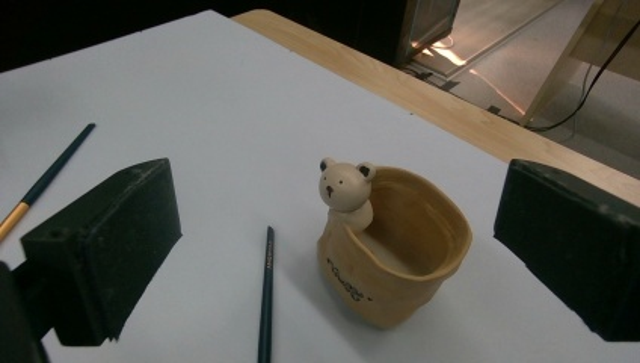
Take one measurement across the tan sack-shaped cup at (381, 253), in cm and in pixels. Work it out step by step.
Actual size ≈ 9.0 cm
Endpoints: (343, 300), (436, 188)
Size in the image = √((436 − 343)² + (300 − 188)²) = 146 px
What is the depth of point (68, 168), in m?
0.30
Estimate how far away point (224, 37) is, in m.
0.48
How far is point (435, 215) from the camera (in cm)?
19.8
